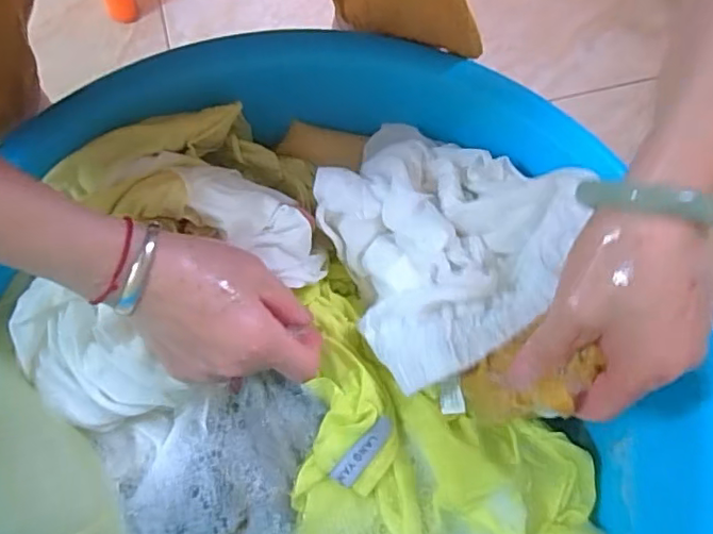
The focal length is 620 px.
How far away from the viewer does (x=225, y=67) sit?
0.45 meters

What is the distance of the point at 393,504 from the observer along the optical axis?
1.332 feet

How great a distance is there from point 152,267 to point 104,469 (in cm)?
16.1

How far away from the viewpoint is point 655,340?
10.87 inches

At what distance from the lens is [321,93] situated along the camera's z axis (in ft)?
1.53

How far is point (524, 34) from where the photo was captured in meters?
0.65

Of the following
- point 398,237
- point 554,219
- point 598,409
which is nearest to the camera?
point 598,409

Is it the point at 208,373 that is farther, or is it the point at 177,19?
the point at 177,19

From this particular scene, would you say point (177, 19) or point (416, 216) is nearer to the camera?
point (416, 216)

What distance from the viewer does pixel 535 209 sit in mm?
383

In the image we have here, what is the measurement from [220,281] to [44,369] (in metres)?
0.15

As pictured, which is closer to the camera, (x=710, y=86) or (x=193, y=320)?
(x=710, y=86)

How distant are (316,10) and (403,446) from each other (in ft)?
1.54

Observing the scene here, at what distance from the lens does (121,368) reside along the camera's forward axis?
38.4cm

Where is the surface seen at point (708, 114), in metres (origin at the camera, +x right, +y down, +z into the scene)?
(0.151, -0.066, 0.267)

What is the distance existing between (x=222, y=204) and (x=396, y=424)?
7.16 inches

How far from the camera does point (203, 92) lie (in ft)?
1.49

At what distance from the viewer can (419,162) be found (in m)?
0.44

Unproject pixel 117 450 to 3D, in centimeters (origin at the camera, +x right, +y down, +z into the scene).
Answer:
(-15.9, 12.2, 41.5)

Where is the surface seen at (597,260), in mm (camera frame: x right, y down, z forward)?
(110, -3, 284)

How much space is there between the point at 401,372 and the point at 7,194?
0.23m

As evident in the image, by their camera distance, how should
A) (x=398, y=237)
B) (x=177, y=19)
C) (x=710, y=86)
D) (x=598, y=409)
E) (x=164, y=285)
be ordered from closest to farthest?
(x=710, y=86) → (x=598, y=409) → (x=164, y=285) → (x=398, y=237) → (x=177, y=19)

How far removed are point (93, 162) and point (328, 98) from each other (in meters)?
0.17
